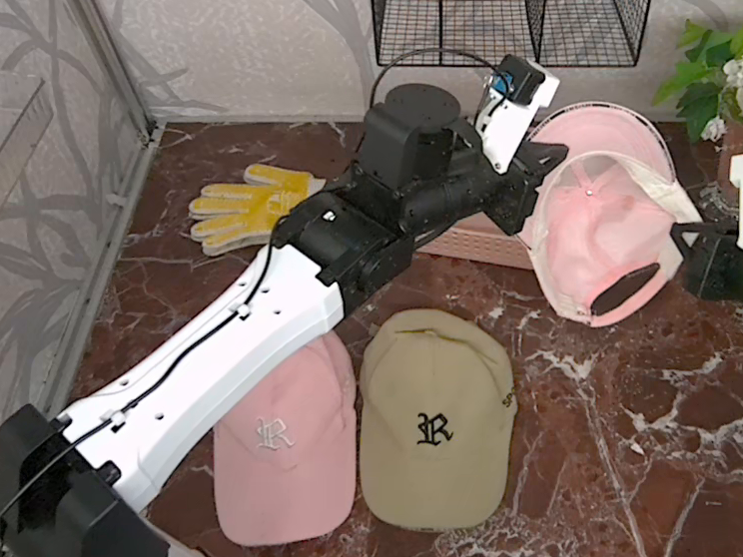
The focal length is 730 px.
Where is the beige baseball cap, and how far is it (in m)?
(436, 394), 0.830 m
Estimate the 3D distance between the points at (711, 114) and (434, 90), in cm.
45.8
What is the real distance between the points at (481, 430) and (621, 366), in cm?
21.3
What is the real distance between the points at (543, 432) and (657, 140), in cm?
41.9
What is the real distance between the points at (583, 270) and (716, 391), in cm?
26.0
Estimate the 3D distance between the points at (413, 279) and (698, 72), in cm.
47.2
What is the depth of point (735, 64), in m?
0.89
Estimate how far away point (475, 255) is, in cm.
103.2
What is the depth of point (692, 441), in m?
0.89
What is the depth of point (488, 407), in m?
0.86
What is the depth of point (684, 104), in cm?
93.2
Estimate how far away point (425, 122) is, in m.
0.53
